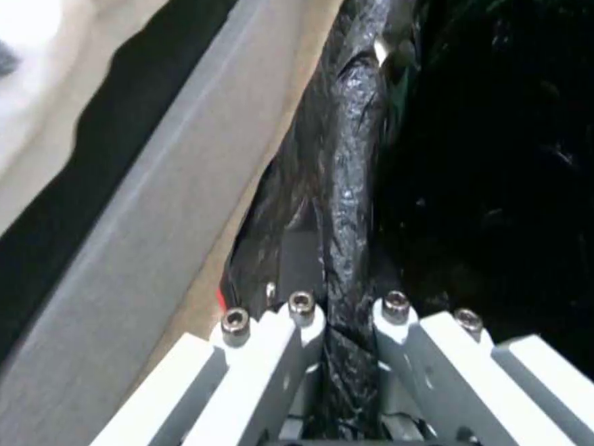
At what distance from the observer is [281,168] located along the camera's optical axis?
141 mm

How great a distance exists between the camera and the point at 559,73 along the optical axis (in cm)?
16.9

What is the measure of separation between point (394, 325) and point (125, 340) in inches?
16.29

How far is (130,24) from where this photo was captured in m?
0.332

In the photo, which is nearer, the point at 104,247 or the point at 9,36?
the point at 9,36

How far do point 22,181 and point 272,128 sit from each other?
0.444m

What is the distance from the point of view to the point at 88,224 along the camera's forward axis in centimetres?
34.3

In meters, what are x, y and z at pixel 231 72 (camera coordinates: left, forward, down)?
(0.099, 0.497, -0.170)

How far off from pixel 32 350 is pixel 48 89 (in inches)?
7.56

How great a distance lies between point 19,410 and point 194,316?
0.690 feet

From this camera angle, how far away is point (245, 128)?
1.815ft

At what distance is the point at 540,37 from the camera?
0.162 meters

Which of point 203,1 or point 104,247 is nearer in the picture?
point 104,247

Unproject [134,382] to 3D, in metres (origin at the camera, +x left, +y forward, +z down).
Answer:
(0.224, 0.450, 0.164)

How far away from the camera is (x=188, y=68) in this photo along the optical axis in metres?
0.453

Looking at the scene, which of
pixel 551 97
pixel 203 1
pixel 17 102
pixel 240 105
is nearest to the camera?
pixel 551 97

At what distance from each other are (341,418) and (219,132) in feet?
1.458

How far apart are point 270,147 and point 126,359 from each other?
0.364 m

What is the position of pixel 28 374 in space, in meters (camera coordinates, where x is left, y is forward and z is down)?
(0.257, 0.310, 0.109)

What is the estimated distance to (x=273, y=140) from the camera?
641mm

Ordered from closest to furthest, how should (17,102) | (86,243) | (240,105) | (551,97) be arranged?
1. (551,97)
2. (17,102)
3. (86,243)
4. (240,105)

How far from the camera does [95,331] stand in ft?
1.205

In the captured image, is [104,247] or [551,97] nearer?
[551,97]
